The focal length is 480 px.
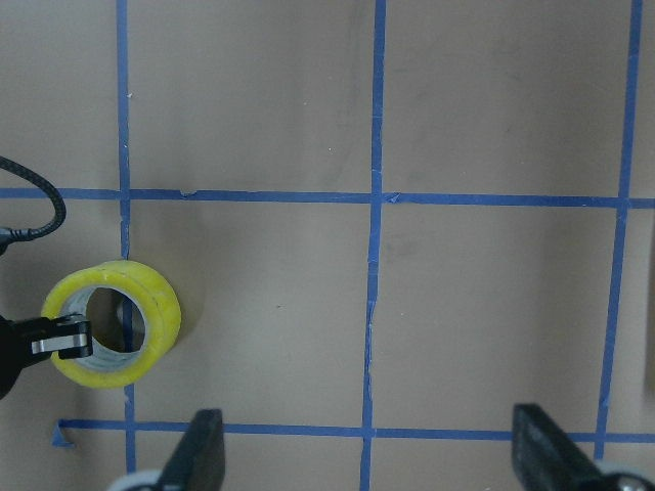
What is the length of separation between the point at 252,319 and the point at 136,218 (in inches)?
5.98

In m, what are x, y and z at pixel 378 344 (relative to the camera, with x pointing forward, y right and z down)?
(0.480, 0.049, 0.100)

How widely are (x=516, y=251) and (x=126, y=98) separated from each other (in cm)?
40.5

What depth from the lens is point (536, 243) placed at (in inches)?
18.31

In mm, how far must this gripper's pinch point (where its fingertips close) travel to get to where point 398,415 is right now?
354

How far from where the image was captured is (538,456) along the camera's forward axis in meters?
0.13

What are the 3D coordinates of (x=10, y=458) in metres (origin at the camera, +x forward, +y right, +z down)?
(0.502, -0.340, 0.227)

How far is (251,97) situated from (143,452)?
0.38 m

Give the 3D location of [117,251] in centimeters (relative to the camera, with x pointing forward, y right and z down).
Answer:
(47.5, -21.2, 0.6)

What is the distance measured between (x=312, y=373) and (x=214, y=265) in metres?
0.15

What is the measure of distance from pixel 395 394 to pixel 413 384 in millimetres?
22

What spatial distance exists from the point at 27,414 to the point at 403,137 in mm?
481

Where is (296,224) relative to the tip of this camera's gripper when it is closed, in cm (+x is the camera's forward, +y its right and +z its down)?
(30.7, -4.5, -7.8)

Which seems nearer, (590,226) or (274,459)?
(590,226)

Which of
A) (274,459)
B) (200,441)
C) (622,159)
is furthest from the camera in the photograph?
(274,459)

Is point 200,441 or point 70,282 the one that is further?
point 70,282

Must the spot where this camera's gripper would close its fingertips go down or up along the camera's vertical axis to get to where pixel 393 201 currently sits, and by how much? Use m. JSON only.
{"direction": "up", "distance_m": 0.101}

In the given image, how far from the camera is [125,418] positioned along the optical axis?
19.50 inches

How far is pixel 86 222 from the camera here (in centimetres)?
47.2

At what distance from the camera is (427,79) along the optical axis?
0.45 meters

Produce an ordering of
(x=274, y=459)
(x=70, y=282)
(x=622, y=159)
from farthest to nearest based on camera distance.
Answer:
(x=274, y=459)
(x=622, y=159)
(x=70, y=282)

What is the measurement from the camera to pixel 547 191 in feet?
1.51

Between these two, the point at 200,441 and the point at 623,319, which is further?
the point at 623,319

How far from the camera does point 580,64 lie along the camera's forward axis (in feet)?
1.46

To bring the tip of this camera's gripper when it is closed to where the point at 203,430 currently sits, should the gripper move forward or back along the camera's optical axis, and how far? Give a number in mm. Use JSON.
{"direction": "back", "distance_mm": 30}

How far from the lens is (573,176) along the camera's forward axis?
1.498ft

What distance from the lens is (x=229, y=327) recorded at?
0.48m
